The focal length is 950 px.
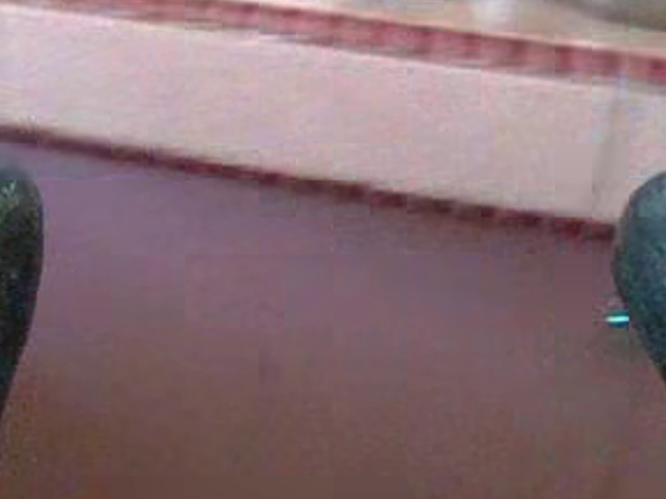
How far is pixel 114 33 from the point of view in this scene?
39.0 cm

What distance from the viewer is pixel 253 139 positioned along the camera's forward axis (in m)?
0.405

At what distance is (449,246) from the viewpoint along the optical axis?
0.479 meters

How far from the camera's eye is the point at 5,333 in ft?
0.299

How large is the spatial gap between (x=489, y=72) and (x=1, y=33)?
213 mm

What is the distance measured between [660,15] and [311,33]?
0.155m

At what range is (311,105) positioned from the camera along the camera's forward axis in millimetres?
395

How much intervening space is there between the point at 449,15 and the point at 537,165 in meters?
0.076

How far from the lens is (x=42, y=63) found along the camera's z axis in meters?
0.399

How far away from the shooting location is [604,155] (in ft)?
1.284

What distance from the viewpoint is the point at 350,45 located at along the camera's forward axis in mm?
391

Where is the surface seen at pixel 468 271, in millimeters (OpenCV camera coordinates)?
(67, 10, 485)

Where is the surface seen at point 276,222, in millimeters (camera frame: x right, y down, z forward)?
(-31, -15, 484)

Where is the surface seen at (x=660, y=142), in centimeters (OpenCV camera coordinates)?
(13.2, -4.5, 38.6)

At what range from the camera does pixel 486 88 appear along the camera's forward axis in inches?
15.17
